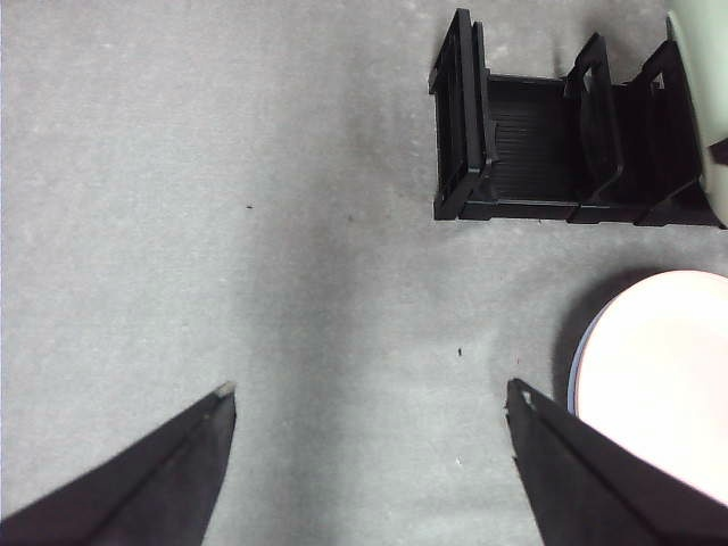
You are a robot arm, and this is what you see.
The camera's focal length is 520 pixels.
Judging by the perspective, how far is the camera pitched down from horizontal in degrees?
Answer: 73 degrees
